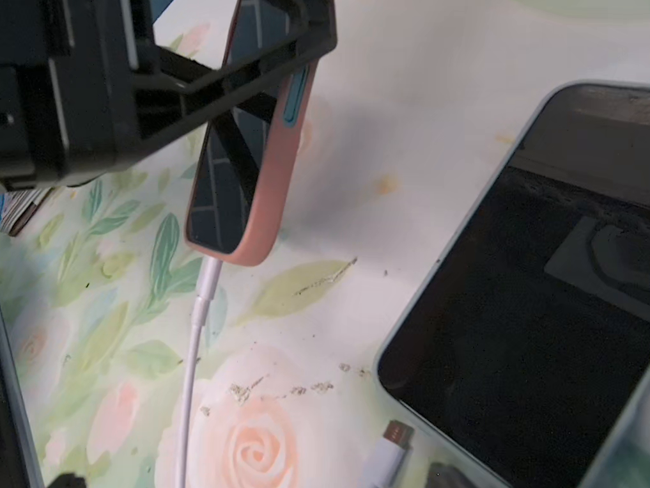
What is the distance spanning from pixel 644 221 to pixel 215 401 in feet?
0.604

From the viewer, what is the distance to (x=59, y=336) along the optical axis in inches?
11.08

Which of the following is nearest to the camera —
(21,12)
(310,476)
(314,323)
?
(21,12)

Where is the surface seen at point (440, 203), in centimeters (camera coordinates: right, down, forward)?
(5.0, -1.7, 21.3)

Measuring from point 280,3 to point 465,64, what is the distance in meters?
0.138

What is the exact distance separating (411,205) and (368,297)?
4.7cm

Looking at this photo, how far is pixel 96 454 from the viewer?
221 mm

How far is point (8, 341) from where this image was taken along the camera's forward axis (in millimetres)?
302

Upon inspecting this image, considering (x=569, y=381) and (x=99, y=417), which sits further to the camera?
(x=99, y=417)

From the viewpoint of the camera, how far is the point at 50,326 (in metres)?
0.291

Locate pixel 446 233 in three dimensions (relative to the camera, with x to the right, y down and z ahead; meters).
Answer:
(0.051, -0.004, 0.205)

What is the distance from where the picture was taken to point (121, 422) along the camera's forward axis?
0.739ft

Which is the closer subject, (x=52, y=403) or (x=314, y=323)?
(x=314, y=323)

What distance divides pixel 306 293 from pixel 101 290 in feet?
0.543

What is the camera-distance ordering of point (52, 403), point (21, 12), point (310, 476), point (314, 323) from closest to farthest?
point (21, 12) < point (310, 476) < point (314, 323) < point (52, 403)

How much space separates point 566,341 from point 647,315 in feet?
0.077

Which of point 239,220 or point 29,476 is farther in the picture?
point 29,476

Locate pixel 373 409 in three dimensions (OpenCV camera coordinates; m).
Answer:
(0.018, 0.062, 0.181)

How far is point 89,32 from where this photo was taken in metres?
0.087

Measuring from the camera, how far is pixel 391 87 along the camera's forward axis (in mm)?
261

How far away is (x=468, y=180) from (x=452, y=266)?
0.155 ft

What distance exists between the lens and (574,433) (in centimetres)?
14.9

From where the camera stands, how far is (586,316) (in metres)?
0.162
